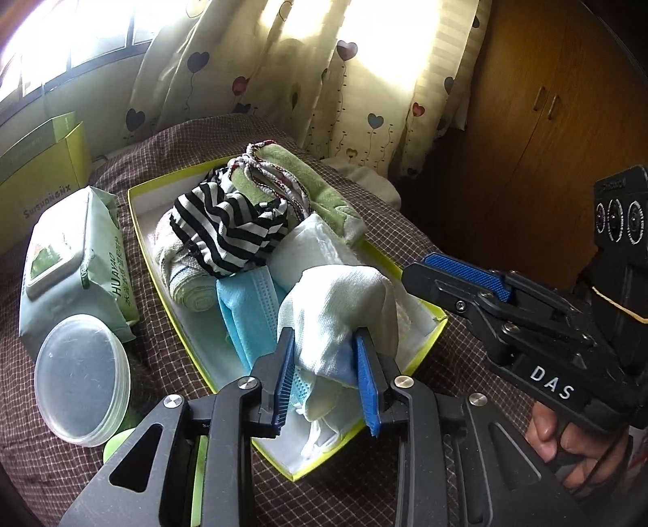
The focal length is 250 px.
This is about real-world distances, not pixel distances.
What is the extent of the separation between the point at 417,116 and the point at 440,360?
0.79m

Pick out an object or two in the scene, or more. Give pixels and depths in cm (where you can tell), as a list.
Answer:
- green towel (299, 178)
- yellow-rimmed box (439, 320): 17.1 cm
- white cloth (344, 312): 11.1 cm
- clear round lid (80, 377)
- blue face mask (246, 312): 12.4 cm
- striped garment (230, 231): 12.8 cm

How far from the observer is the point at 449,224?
877mm

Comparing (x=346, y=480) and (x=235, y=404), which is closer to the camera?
(x=235, y=404)

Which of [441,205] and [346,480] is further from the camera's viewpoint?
[441,205]

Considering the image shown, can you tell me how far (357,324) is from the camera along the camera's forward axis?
0.11m

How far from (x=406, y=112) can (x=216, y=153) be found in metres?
0.61

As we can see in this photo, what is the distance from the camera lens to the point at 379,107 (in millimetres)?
594

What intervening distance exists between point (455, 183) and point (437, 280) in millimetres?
865

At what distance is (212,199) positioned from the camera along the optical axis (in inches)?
5.19

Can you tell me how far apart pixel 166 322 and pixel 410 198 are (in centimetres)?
97.9

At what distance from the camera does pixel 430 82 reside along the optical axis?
55.8 centimetres

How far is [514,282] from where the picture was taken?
124mm

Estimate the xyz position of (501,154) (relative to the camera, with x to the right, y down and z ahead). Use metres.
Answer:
(0.608, -0.395, 0.608)

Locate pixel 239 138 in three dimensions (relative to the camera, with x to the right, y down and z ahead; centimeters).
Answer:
(-14.2, -23.0, 36.7)

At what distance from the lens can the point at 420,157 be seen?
0.78 m

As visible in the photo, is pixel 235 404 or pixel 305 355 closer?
pixel 235 404

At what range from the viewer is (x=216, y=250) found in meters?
0.13
